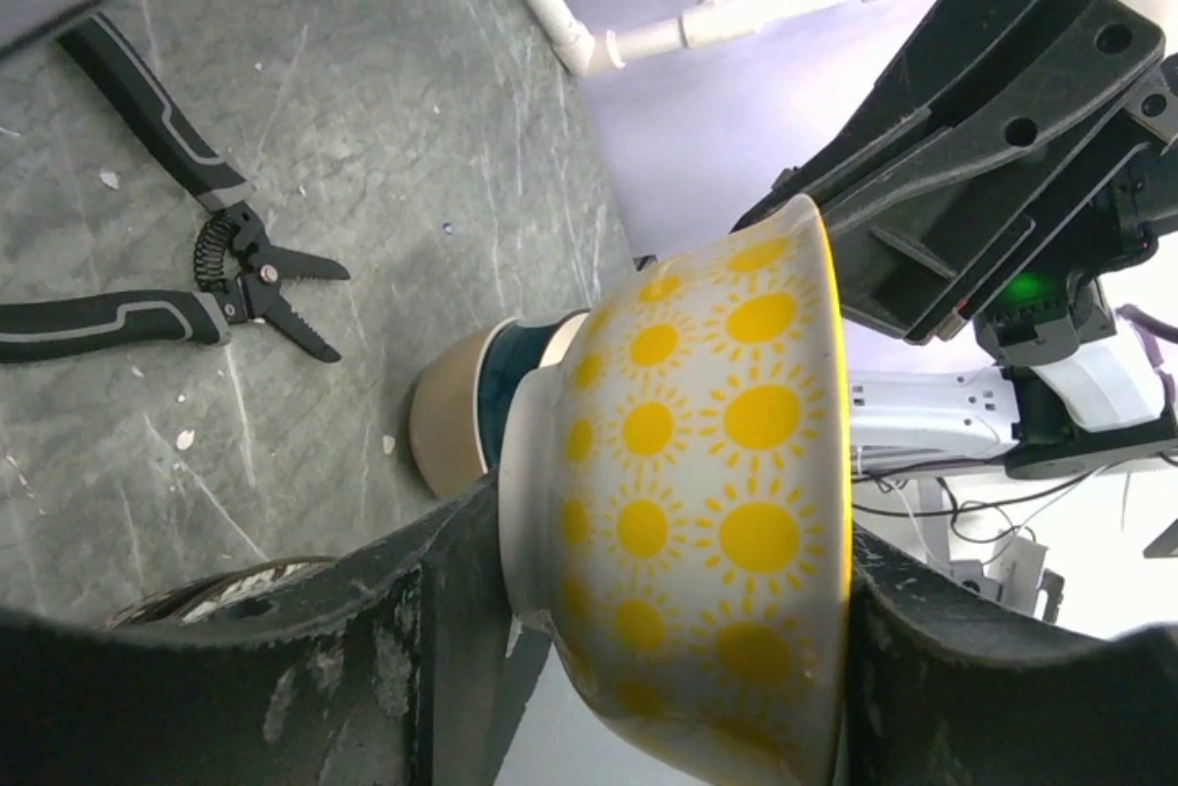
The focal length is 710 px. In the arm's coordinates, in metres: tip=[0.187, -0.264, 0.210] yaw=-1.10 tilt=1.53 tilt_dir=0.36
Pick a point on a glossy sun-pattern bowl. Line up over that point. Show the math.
Glossy sun-pattern bowl: at (674, 487)
Going straight down, the gripper lands at: (32, 576)
Error right in the picture ≈ -0.042 m, ignoring height (the point only appears right of the landing spot because of the viewpoint)
Error up in the picture ≈ -0.023 m, ignoring height (the point only appears above the landing spot because of the viewpoint)
Picture right, in the arm's axes = (cos(yaw), sin(yaw)) = (cos(-1.10), sin(-1.10)) = (0.454, -0.891)
Picture up, in the arm's axes = (-sin(yaw), cos(yaw)) = (0.891, 0.454)
Move = error right · picture right + error up · picture up = -0.042 · (0.454, -0.891) + (-0.023) · (0.891, 0.454) = (-0.040, 0.027) m
Target = tip + move = (0.187, -0.264) + (-0.040, 0.027) = (0.147, -0.237) m
Length of the move = √((-0.040)² + 0.027²) = 0.048 m
Lined up before the move (within 0.02 m)? 0.048 ≥ 0.02, so no
